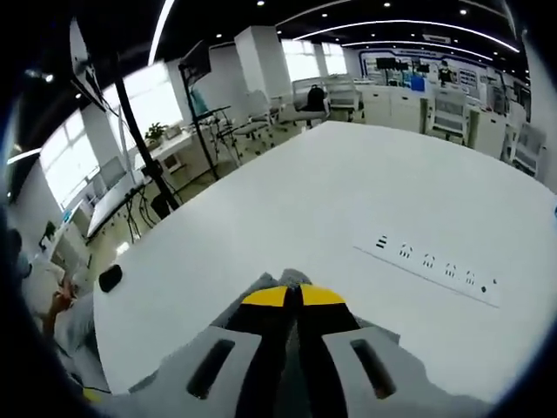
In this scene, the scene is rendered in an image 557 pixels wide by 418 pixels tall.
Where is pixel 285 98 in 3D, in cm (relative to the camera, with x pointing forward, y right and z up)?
(305.9, -3.2, 195.2)

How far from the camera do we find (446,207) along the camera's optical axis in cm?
26.6

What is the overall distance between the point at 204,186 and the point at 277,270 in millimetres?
2406

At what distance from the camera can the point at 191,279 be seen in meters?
0.27

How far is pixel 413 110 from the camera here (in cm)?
162.3

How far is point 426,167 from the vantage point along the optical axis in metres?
0.38

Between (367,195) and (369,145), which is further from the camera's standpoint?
(369,145)

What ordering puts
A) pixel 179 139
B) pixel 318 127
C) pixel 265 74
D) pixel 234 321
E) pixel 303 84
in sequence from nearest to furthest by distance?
pixel 234 321, pixel 318 127, pixel 179 139, pixel 303 84, pixel 265 74

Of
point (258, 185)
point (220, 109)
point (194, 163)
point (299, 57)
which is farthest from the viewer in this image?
point (299, 57)

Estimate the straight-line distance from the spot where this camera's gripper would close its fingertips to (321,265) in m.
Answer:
0.14

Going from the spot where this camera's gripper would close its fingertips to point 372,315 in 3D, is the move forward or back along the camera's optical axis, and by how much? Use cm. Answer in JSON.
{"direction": "forward", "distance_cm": 4.8}

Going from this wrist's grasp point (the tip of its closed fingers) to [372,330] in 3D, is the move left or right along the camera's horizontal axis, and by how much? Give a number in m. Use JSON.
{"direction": "right", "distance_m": 0.021}

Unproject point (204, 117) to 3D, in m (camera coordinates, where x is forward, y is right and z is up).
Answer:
(1.416, -0.753, 0.770)

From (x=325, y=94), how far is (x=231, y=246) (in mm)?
2519

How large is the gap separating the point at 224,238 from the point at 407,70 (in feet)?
19.47

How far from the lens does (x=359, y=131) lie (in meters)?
0.65

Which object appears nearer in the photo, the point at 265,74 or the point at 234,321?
the point at 234,321

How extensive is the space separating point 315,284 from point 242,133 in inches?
109.45

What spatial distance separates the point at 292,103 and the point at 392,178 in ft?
8.45

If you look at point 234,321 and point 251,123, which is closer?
point 234,321

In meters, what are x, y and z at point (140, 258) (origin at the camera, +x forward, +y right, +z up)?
(0.337, -0.367, -0.137)

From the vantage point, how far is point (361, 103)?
2.16 meters

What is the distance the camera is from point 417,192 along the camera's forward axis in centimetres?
32.1

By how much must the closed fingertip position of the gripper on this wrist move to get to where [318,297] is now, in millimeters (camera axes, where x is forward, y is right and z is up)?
(-41, 5, 6)

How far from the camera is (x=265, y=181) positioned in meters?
0.48

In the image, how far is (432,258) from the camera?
0.672ft

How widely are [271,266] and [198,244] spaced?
0.17m
